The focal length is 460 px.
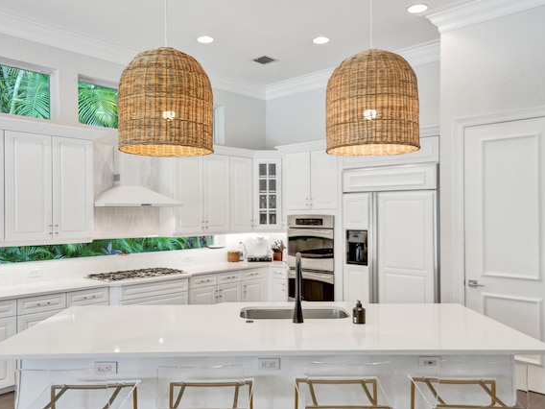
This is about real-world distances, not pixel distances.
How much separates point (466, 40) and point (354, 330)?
282cm

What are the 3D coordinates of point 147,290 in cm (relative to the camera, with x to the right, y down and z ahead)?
(-122, 84, 450)

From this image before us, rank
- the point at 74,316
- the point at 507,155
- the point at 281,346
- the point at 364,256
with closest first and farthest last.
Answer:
the point at 281,346
the point at 74,316
the point at 507,155
the point at 364,256

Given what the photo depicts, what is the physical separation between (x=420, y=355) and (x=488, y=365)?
307 millimetres

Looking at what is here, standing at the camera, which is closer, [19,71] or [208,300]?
[19,71]

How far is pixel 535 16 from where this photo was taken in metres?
3.63

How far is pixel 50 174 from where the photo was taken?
4.04 metres

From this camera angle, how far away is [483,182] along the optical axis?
3.86 meters

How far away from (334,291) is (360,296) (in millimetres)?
356

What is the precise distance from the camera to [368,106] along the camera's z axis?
205 cm

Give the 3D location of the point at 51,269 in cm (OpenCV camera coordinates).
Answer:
(-211, 62, 436)

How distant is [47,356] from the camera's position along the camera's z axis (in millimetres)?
2131

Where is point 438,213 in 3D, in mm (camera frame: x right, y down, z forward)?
(1521, 83, 4245)

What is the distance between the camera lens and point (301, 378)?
2126 mm

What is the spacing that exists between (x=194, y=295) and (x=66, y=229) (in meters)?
1.50

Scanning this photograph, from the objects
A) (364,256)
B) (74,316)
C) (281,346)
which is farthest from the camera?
(364,256)

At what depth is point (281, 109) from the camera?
6.32 metres

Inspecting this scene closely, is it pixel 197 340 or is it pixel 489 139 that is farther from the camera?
pixel 489 139

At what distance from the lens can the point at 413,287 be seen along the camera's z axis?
4.43 meters

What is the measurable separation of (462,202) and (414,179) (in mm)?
568

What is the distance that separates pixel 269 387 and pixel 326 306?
2.88 feet

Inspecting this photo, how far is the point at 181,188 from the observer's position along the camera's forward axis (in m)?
5.15

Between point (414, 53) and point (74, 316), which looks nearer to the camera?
point (74, 316)
